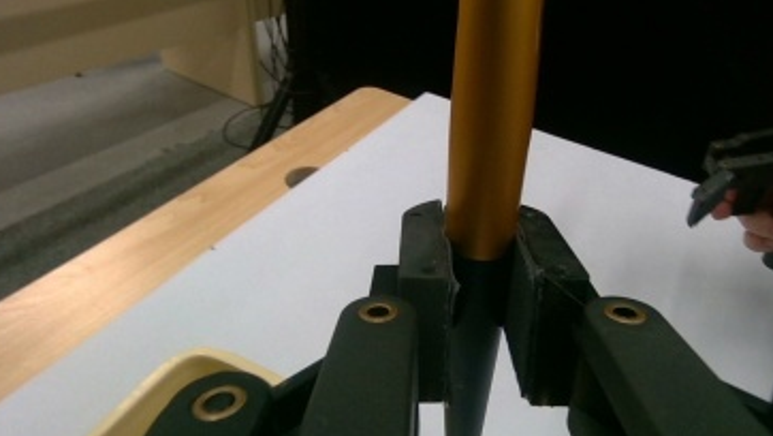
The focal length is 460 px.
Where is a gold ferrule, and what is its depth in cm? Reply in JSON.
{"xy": [498, 28], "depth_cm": 7.5}
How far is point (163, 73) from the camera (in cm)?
210.0
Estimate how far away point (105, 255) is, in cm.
40.7
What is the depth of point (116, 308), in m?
0.367
